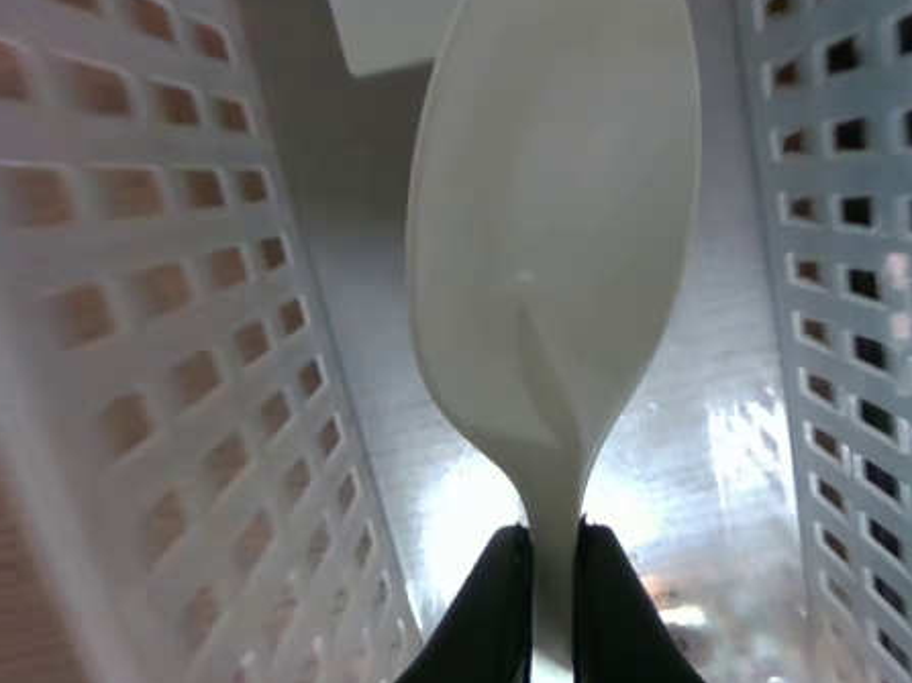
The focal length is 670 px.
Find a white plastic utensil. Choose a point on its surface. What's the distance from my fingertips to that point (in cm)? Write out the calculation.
Where the fingertips would meet: pixel (538, 562), depth ~ 9.5 cm
White plastic utensil: pixel (553, 170), depth ~ 7.4 cm
Forward = object depth - fingertip depth = 7.4 - 9.5 = -2.1 cm
Right of the fingertips ~ 0.2 cm
Down from the fingertips ~ -5.1 cm
Total distance = sqrt(forward**2 + right**2 + down**2) = sqrt((-2.1)**2 + 0.2**2 + (-5.1)**2) = 5.5 cm
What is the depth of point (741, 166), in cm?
15.4
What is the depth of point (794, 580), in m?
0.179
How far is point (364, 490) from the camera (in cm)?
15.6
